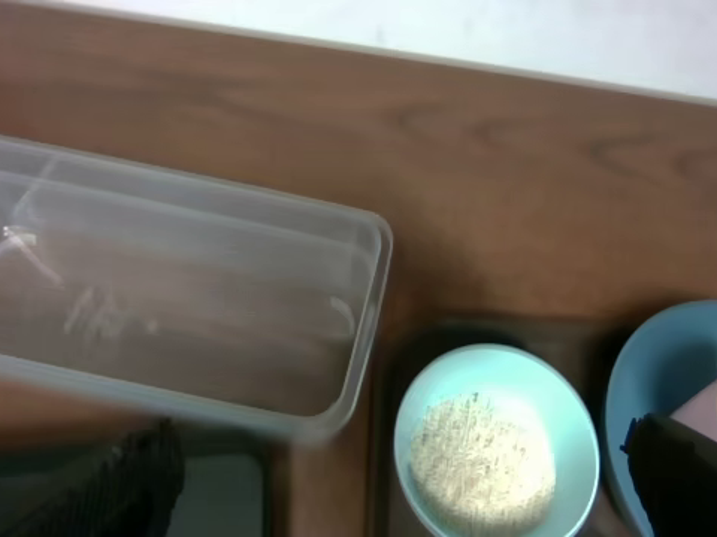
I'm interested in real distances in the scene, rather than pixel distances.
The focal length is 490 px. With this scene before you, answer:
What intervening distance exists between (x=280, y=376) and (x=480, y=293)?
0.541ft

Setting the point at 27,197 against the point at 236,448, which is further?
the point at 27,197

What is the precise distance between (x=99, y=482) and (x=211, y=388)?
0.908 ft

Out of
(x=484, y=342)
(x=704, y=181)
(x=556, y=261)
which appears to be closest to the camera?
(x=484, y=342)

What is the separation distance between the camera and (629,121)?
1.577 feet

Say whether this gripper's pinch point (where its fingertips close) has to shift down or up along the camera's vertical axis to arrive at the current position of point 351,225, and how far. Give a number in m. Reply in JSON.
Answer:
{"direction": "up", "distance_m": 0.060}

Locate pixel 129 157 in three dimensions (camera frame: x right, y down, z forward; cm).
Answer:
(-20.2, -9.9, 44.8)

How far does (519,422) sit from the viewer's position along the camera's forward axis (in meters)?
0.315

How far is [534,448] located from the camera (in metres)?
0.304

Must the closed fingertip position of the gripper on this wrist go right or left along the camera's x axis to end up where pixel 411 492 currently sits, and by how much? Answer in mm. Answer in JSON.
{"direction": "right", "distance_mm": 22}

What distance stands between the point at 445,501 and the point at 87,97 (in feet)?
1.567

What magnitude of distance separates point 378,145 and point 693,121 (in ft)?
1.116

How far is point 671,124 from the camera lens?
479 millimetres

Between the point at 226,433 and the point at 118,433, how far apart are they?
0.069 metres

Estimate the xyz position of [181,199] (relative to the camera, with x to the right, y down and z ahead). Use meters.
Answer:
(-0.113, -0.045, 0.323)

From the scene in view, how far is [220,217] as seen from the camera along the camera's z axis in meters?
0.329

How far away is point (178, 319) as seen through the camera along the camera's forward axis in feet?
1.197

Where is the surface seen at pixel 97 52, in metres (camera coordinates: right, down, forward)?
(-0.265, -0.221, 0.519)

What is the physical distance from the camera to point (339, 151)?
0.454 metres

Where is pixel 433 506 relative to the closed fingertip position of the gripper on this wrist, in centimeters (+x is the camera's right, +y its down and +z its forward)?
(3.7, 10.6, 18.7)

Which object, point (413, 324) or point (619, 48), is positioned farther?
point (619, 48)

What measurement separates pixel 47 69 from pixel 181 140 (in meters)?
0.174

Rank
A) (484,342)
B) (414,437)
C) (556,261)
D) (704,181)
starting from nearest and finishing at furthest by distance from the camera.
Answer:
(414,437) → (484,342) → (556,261) → (704,181)

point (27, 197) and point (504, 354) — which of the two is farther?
point (27, 197)

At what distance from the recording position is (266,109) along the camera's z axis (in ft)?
1.574

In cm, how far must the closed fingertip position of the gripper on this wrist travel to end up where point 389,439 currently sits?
24.1

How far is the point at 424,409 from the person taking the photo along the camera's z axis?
317 mm
